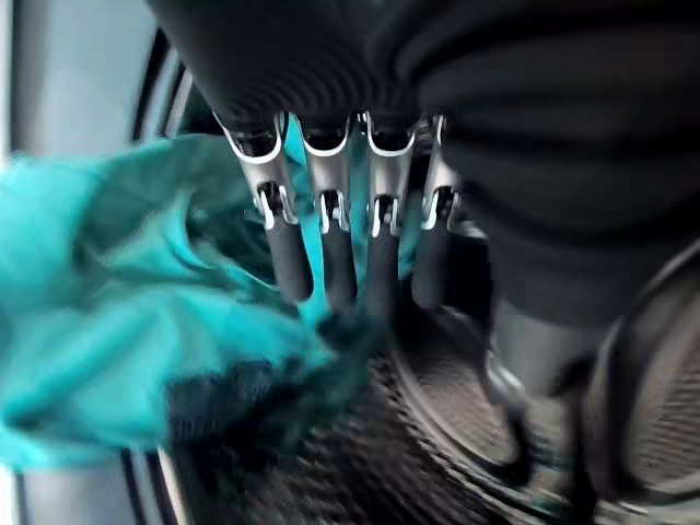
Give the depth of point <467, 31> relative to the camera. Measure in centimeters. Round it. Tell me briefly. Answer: Point <467, 31> is at a depth of 4cm.
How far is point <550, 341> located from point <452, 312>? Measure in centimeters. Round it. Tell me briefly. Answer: The actual distance between point <550, 341> and point <452, 312> is close to 7cm.
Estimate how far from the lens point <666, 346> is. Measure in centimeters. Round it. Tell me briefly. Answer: Point <666, 346> lies at roughly 10cm from the camera.
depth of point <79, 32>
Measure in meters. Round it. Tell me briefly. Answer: In this image, the depth of point <79, 32> is roughly 0.16m.
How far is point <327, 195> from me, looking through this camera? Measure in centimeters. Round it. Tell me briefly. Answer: Along the camera's viewing axis, point <327, 195> is 11cm out.
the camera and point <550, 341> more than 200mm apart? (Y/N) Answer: N.
